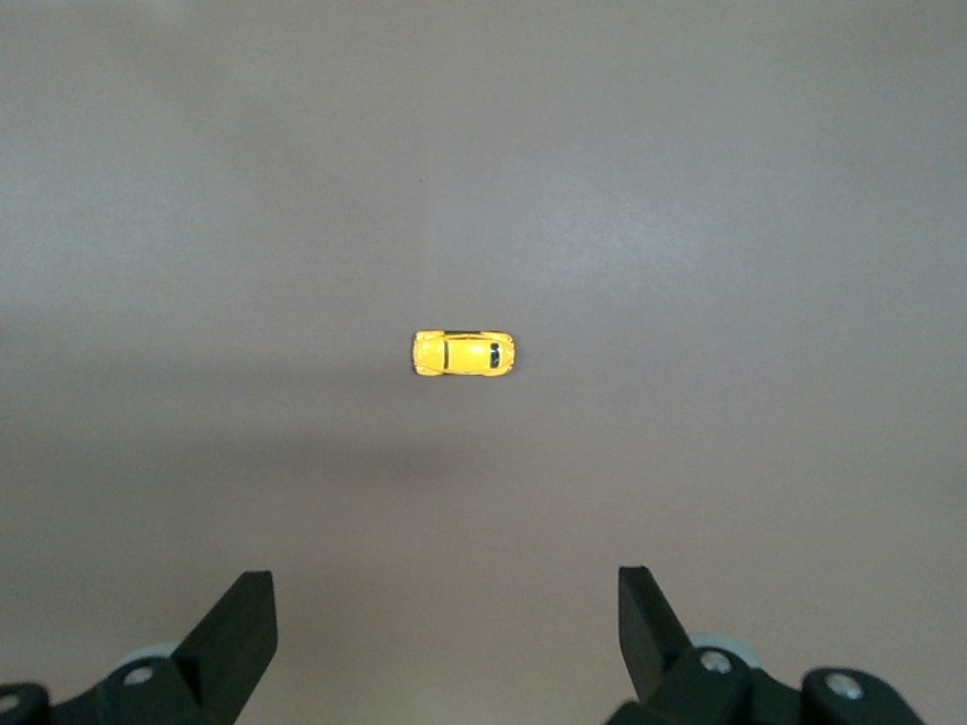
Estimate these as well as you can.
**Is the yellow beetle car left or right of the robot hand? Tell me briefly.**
Left, judging by the image.

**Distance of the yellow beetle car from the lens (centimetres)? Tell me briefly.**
I'd estimate 58.9 cm.

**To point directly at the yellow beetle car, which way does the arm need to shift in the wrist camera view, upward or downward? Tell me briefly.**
Nudge it up.

